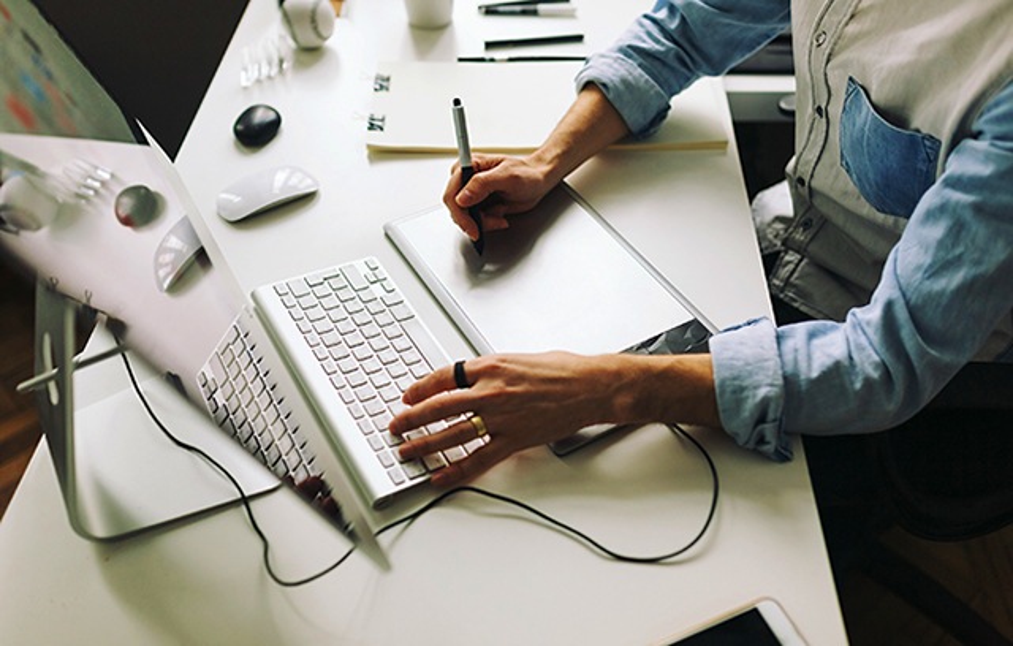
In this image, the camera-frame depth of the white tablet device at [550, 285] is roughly 97.8 centimetres.
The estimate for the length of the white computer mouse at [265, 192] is 9.6 centimetres.
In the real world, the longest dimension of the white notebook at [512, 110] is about 37.2 centimetres.
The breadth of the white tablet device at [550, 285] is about 29.8 centimetres.
